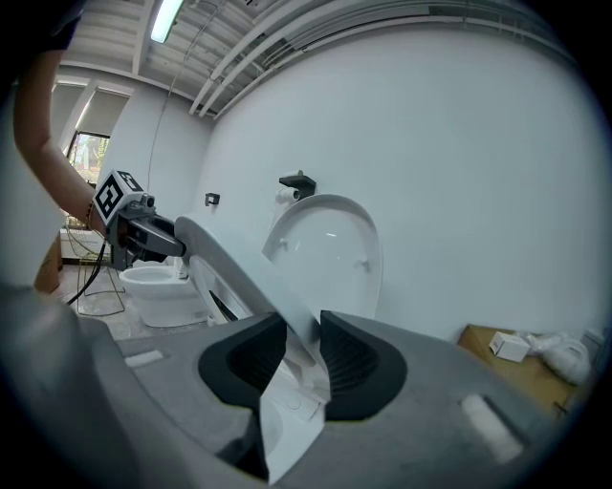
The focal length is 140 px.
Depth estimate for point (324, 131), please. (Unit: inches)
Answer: roughly 25.6 inches
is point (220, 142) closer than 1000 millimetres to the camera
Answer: no
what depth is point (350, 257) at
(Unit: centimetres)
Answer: roughly 36.7 centimetres
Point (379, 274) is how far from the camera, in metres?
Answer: roughly 0.302 metres
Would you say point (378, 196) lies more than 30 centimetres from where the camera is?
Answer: yes
